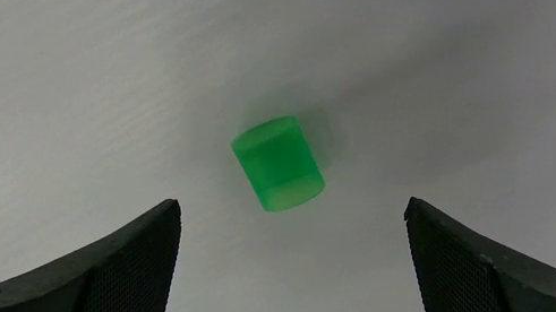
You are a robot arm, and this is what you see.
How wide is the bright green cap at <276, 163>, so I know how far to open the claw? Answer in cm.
~2.7 centimetres
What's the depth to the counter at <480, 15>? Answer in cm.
~15.4 centimetres
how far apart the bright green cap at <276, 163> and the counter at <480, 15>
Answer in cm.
~8.9 centimetres
